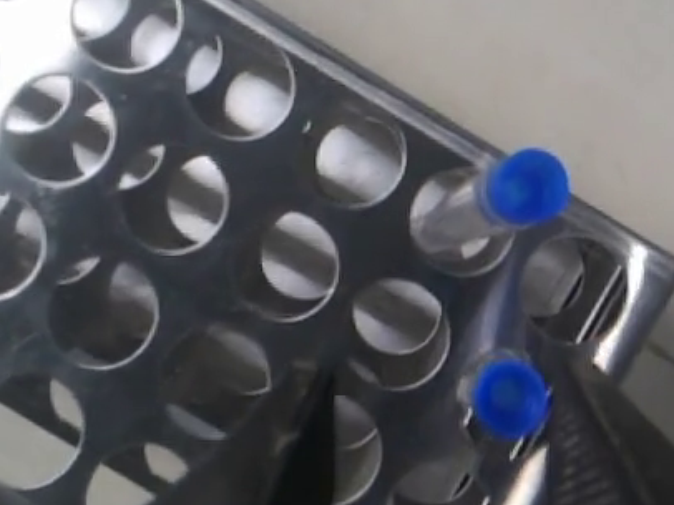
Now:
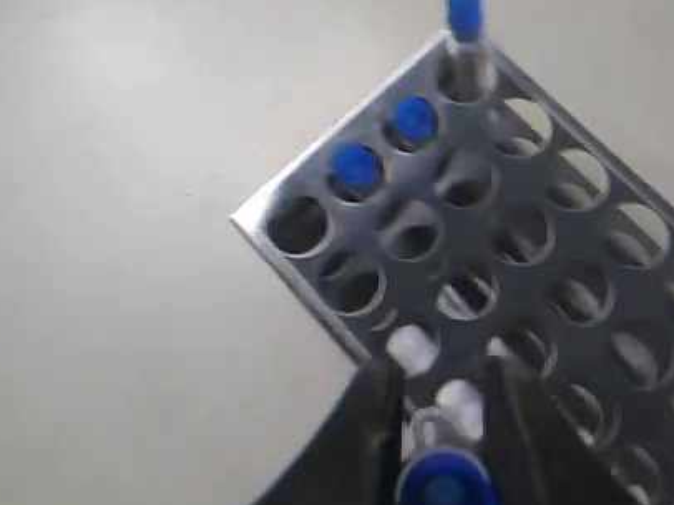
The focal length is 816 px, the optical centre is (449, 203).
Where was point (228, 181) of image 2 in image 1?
out of view
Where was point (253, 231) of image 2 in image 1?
out of view
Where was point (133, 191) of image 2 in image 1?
out of view
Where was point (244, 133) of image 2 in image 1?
out of view
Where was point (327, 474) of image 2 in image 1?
on the gripper
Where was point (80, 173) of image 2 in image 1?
out of view
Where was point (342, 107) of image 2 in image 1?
out of view
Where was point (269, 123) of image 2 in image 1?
out of view
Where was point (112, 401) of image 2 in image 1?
out of view
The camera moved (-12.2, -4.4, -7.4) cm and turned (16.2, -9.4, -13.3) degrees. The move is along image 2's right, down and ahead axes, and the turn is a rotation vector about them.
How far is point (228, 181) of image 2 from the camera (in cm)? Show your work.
Same point in image 1: out of view, so can't triangulate
Depth by eye ~ 37.1 cm
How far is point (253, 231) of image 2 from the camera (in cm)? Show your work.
Same point in image 1: out of view, so can't triangulate
Depth by eye ~ 27.3 cm
